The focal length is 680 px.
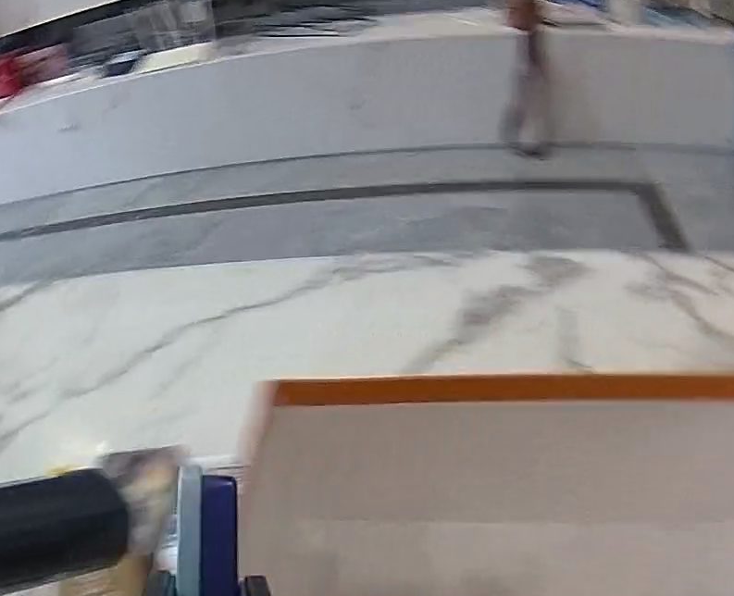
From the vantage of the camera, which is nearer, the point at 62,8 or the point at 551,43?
the point at 551,43

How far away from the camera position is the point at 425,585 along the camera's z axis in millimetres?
360

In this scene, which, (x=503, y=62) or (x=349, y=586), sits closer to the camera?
(x=349, y=586)

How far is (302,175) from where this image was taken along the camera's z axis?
5.737ft

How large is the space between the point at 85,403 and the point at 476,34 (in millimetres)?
1402

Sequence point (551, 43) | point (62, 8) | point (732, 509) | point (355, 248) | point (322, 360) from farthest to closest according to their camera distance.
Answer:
1. point (62, 8)
2. point (551, 43)
3. point (355, 248)
4. point (322, 360)
5. point (732, 509)

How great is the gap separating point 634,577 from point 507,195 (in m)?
1.279

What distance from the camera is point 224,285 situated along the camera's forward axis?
24.93 inches

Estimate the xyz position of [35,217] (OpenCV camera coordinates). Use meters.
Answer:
(-0.940, -0.263, 1.851)

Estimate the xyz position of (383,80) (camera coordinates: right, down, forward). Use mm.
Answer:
(60, -545, 1695)

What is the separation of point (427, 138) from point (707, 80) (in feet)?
2.523

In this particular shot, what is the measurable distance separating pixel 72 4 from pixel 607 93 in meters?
1.504

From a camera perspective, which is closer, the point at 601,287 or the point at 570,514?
the point at 570,514

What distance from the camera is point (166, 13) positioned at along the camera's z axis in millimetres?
1804

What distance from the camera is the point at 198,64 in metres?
1.696

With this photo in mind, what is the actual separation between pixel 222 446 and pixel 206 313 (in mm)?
168

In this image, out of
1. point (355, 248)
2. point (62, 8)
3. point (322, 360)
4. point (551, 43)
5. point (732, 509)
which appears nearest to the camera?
point (732, 509)

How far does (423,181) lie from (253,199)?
41.5 cm

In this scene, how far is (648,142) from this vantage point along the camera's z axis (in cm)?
169.2

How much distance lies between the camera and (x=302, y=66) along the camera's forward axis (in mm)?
1683

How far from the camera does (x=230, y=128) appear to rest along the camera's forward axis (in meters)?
1.796

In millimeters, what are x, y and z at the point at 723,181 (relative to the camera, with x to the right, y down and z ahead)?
(890, -317, 1545)

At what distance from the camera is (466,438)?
0.345 metres
